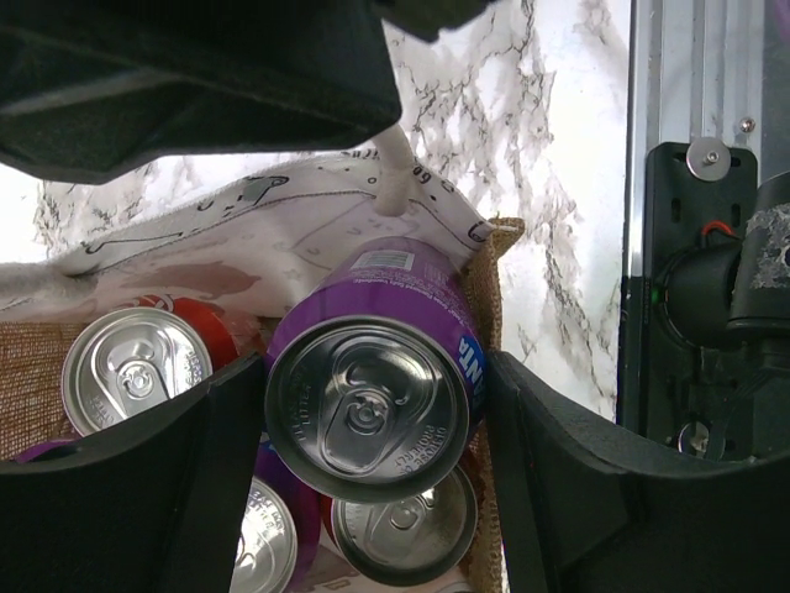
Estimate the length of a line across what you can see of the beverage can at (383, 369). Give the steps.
Physical span: about 5.5 cm
Opposite edges: (274, 363), (482, 376)
Span in pixels = sqrt((482 - 274)^2 + (376 - 363)^2) = 208 px
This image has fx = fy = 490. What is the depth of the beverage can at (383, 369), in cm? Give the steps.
Distance = focal length * physical span / span in pixels = 490 * 5.5 / 208 = 13.0 cm
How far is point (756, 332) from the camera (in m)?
0.203
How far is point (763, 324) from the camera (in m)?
0.196
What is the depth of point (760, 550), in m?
0.039
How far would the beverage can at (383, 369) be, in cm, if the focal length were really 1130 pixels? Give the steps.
Distance = focal length * physical span / span in pixels = 1130 * 5.5 / 208 = 29.9 cm
